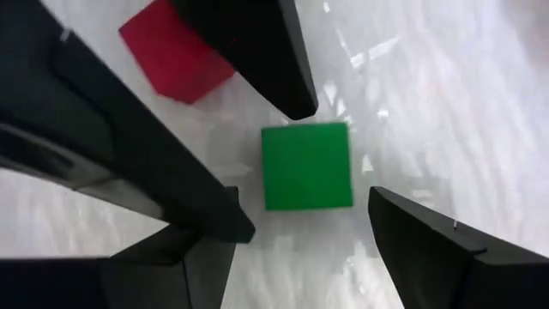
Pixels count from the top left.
**Give your best guess for how wide the small green block near [306, 166] is. Report lengths in centimetres. Answer in JSON.**
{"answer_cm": 3.4}

**I want to know how far the red block near [176, 55] is from the camera. Report lengths in centimetres. Answer in JSON.**
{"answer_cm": 10.7}

**How far into the scene is the small green block near [306, 166], counting from the camera? Report lengths in centimetres. Answer in JSON.**
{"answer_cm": 11.0}

